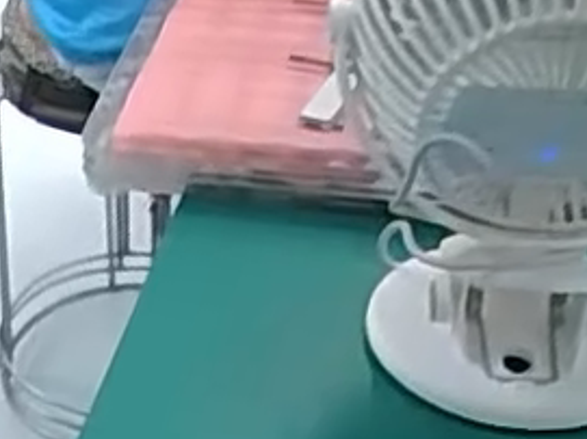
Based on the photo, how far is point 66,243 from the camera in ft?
6.045

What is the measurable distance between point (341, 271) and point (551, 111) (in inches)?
6.52

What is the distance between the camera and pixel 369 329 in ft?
1.814

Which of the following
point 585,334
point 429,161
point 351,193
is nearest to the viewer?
point 429,161

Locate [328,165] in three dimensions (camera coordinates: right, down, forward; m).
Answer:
(0.016, -0.026, 0.630)

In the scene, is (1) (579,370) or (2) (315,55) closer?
(1) (579,370)

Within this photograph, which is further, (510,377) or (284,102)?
(284,102)

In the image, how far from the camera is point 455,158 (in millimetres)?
473

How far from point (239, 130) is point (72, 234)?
121.9cm

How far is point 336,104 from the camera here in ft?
2.102

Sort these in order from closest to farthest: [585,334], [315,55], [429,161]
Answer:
1. [429,161]
2. [585,334]
3. [315,55]

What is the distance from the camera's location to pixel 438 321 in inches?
20.87

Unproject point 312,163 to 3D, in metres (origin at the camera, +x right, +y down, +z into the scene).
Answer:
(0.009, -0.027, 0.635)

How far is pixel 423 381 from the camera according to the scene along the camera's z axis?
20.61 inches

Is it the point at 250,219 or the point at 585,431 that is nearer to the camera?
the point at 585,431

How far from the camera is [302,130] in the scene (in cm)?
64.2

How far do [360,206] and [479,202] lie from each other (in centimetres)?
12.3

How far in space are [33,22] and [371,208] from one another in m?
0.790

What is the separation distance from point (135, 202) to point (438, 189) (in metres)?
1.227

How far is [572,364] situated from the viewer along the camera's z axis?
1.720 feet

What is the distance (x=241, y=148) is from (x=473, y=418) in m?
0.190

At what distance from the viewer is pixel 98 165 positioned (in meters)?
0.615

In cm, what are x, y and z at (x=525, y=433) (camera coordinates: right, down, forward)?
(8.7, 8.1, 50.6)
